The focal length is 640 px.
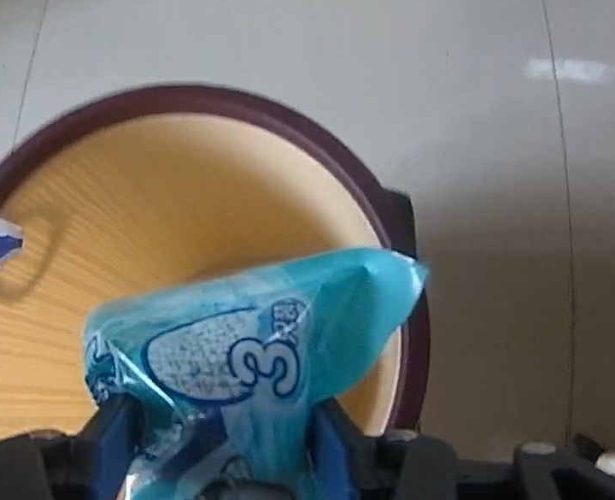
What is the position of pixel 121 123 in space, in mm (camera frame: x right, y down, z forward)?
(-93, -64, 307)

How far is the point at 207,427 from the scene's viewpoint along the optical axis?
12.5cm

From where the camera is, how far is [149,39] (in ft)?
2.898

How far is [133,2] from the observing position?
0.903 m

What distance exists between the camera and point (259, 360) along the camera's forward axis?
0.130 meters

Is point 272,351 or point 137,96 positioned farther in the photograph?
point 137,96

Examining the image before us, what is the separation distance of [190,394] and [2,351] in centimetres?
24.9

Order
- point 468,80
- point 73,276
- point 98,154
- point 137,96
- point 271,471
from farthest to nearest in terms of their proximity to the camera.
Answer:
point 468,80 > point 73,276 > point 98,154 > point 137,96 > point 271,471

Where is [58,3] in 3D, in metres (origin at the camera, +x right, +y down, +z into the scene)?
(-0.393, -0.402, 0.917)

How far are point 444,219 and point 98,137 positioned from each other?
548mm

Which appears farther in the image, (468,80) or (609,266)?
(468,80)

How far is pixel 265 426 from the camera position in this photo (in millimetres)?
126

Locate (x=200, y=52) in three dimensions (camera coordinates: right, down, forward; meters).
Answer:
(-0.149, -0.283, 0.869)

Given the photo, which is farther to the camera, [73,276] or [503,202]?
[503,202]

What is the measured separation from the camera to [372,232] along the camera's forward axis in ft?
0.922

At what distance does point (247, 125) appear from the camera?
11.74 inches

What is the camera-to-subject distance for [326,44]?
0.855m

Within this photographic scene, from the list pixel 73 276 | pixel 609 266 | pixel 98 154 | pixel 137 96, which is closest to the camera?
pixel 137 96

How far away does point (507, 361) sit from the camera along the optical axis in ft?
2.411

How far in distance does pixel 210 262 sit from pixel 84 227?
0.467 ft

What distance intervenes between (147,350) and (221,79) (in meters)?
0.774

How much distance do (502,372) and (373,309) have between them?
2.113 ft

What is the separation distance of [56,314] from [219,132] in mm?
169
